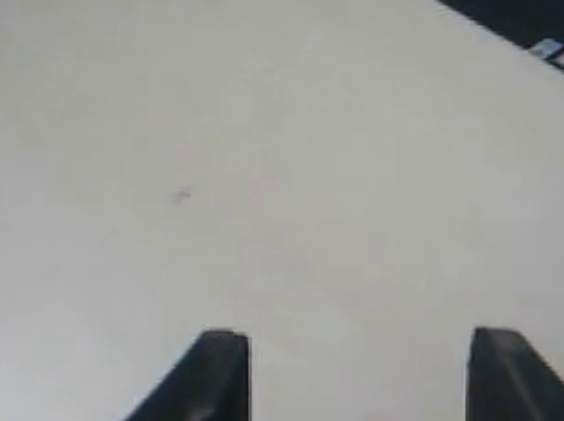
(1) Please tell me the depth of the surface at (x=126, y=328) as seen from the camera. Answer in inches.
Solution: 14 inches or so.
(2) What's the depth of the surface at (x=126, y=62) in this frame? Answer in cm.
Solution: The surface at (x=126, y=62) sits about 48 centimetres away.
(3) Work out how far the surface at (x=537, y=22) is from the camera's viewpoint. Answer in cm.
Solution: 81 centimetres.
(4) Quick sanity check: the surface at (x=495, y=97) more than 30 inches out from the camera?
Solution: No.
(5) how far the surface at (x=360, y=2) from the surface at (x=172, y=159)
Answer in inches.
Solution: Just about 6 inches.
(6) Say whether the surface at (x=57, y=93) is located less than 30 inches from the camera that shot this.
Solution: Yes.
